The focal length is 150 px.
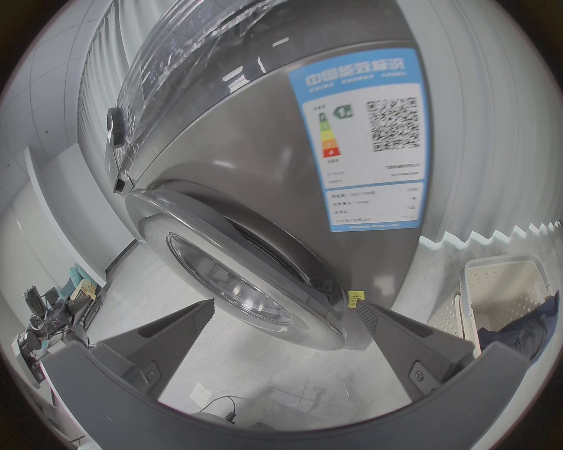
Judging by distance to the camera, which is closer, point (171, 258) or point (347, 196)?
point (347, 196)

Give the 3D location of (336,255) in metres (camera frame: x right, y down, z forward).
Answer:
(0.051, 0.029, 0.137)

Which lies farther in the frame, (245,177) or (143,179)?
(143,179)

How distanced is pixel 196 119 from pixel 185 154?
0.128 feet

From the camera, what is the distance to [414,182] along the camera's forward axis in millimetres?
72

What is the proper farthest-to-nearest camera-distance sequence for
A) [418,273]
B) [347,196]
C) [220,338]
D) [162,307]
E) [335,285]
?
[162,307]
[220,338]
[418,273]
[335,285]
[347,196]

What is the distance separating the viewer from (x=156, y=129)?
106 millimetres

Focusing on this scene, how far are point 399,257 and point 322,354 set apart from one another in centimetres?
59.1

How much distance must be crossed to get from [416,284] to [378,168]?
76.6cm

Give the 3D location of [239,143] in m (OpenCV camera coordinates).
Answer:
(-0.030, -0.057, 0.096)

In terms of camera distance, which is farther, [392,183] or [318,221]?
[318,221]

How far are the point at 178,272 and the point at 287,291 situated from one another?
0.420m

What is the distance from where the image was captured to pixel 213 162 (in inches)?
4.53

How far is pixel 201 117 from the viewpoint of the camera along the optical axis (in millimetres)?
89

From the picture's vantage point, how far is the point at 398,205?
3.33 inches

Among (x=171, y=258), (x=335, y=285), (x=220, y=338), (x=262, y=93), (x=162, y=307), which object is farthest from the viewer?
(x=162, y=307)

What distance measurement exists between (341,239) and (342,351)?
1.957 feet

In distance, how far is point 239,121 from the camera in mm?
86

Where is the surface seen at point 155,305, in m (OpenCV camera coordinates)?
(-1.066, 0.681, 0.960)

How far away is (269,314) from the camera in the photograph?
0.353m

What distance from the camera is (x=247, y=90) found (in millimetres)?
70

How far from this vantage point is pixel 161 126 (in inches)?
4.04
